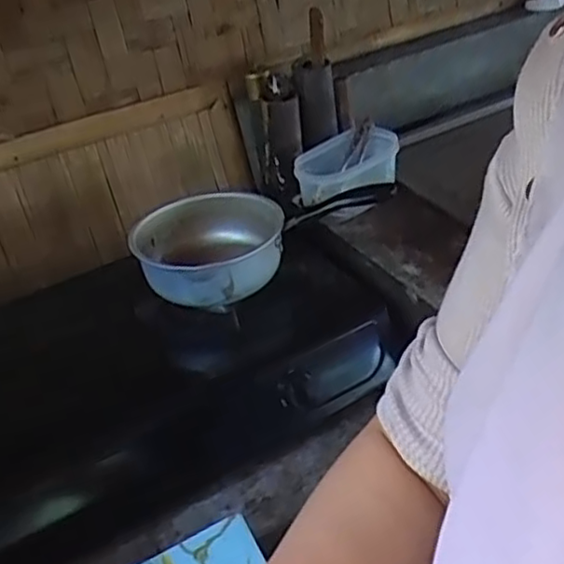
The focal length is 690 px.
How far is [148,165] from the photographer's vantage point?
105.9cm

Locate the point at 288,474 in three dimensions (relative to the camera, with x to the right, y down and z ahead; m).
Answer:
(0.007, 0.217, 0.774)

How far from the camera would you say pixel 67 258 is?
1.12 m

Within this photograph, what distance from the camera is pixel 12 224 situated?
40.14 inches

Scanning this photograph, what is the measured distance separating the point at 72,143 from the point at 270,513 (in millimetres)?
585

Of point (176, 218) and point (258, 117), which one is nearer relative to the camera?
point (176, 218)

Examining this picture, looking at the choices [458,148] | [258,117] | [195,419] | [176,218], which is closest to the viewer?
[195,419]

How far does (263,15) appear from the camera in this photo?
1.07 metres

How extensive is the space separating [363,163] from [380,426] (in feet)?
2.23

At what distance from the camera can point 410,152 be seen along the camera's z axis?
1129mm

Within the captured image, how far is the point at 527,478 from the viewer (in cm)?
22.3

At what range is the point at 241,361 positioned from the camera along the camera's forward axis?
81.2 cm

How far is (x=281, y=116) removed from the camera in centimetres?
100.9

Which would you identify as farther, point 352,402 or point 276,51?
point 276,51

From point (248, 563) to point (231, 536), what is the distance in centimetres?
3.2

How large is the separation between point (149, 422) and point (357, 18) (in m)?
0.79

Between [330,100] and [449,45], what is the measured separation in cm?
33.9

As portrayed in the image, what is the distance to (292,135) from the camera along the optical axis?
1023 mm

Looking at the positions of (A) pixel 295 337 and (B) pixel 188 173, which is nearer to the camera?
(A) pixel 295 337

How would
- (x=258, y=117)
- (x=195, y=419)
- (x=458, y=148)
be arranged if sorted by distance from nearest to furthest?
(x=195, y=419) < (x=258, y=117) < (x=458, y=148)

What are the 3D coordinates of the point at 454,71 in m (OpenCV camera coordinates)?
(0.308, -0.376, 1.222)

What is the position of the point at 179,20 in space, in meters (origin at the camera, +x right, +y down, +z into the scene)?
(-0.154, -0.394, 1.028)

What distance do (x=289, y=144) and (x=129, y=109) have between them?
0.24 metres
